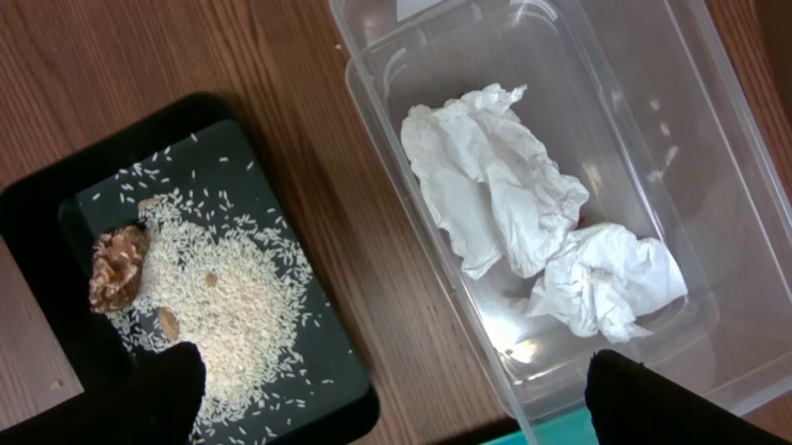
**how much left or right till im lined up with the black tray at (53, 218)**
0.271 metres left

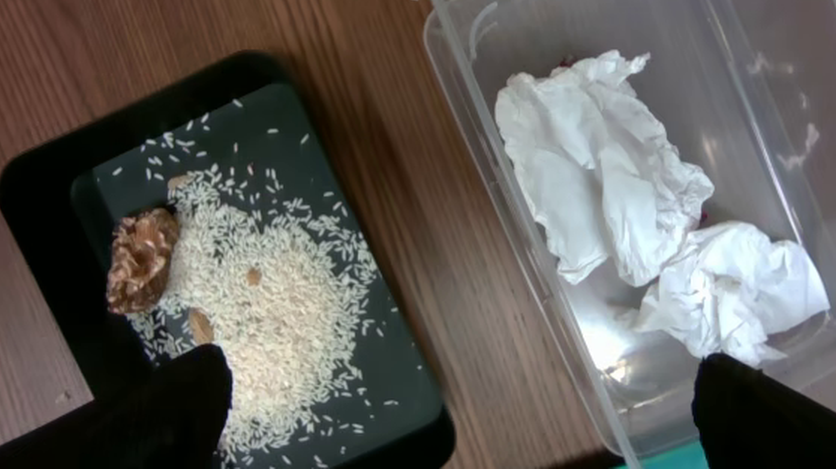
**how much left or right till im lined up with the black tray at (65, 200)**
0.259 metres left

